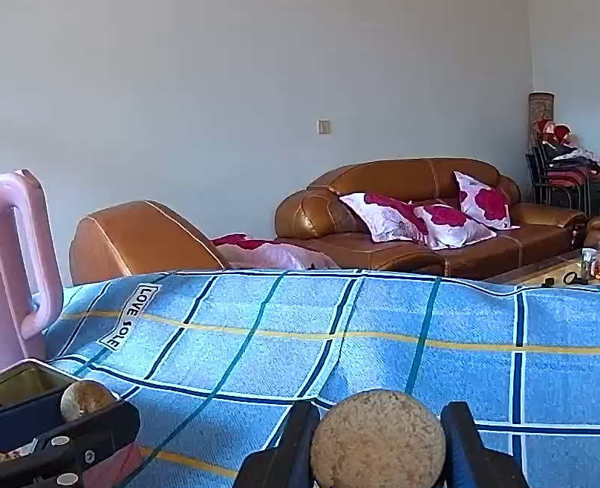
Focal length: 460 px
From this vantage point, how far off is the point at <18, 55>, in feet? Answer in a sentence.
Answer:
The camera is 6.2 ft from the point at <18, 55>.
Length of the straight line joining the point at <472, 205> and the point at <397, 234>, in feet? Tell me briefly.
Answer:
approx 2.9 ft
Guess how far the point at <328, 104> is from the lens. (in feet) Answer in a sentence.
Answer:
The point at <328, 104> sits about 9.4 ft away.
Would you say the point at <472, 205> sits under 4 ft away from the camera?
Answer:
No.
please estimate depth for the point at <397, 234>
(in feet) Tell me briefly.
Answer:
Approximately 7.5 ft.
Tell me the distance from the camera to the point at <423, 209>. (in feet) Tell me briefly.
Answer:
Close to 8.5 ft.
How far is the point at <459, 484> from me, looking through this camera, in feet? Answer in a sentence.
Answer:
It's about 0.3 ft away.
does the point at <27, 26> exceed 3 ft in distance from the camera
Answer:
Yes.
